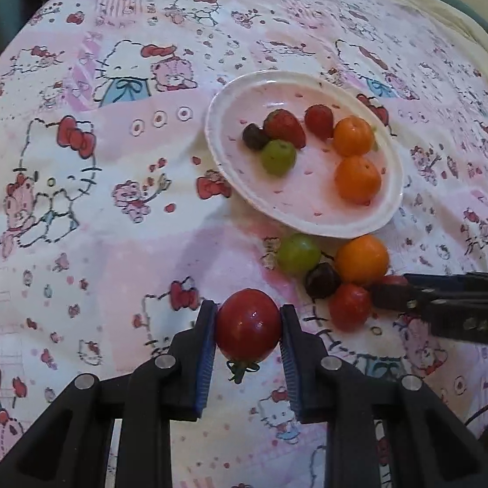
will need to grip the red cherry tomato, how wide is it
A grasp on the red cherry tomato requires a jaw opening of about 0.030 meters.
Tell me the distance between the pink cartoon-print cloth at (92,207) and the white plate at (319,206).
The pink cartoon-print cloth and the white plate are 0.189 meters apart.
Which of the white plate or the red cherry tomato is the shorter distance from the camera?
Measured from the camera, the closer of the white plate and the red cherry tomato is the red cherry tomato.
